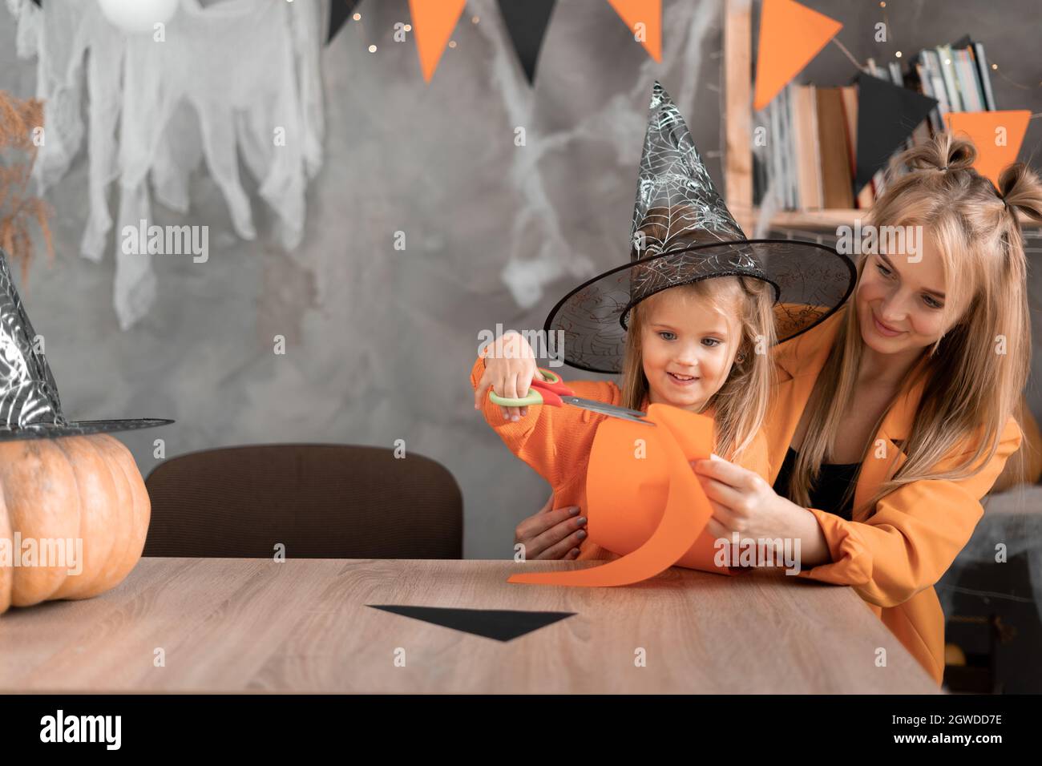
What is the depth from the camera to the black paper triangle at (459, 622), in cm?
93.2
